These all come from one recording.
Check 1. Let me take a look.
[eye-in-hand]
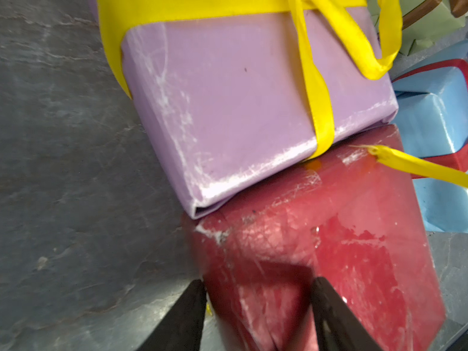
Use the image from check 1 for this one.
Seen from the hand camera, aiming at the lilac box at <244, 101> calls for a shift up.
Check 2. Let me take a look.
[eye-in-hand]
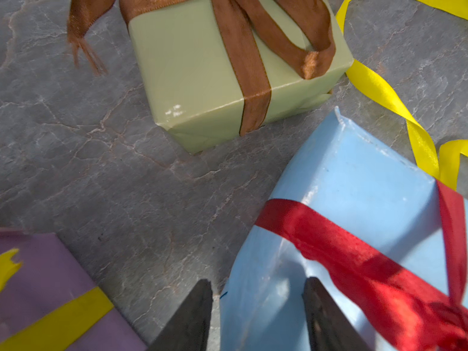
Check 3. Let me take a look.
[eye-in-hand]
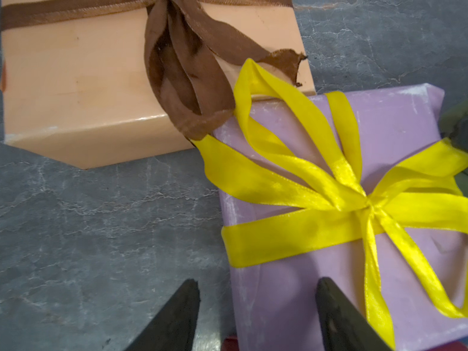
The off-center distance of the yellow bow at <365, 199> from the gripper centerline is 0.052 metres to the right.
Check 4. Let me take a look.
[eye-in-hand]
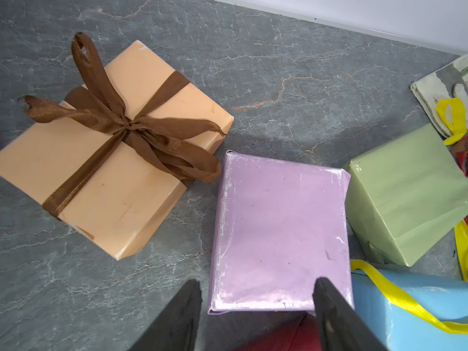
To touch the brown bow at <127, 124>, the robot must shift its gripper 0.115 metres to the left, 0.044 metres up and 0.124 metres forward.
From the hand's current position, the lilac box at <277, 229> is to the right.
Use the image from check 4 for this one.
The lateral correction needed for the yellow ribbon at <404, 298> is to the right.
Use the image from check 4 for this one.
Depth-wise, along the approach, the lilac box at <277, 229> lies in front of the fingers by 0.085 metres.
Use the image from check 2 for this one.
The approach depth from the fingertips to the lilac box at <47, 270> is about 0.024 metres.
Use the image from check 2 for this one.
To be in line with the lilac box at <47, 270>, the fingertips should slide 0.127 metres to the left.
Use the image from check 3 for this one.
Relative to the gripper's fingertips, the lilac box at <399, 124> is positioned 0.083 metres to the right, 0.061 metres up and 0.052 metres forward.
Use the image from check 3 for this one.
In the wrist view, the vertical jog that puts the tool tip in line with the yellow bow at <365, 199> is 0.036 metres up.
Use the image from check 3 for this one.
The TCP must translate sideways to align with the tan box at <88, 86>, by 0.090 metres to the left.
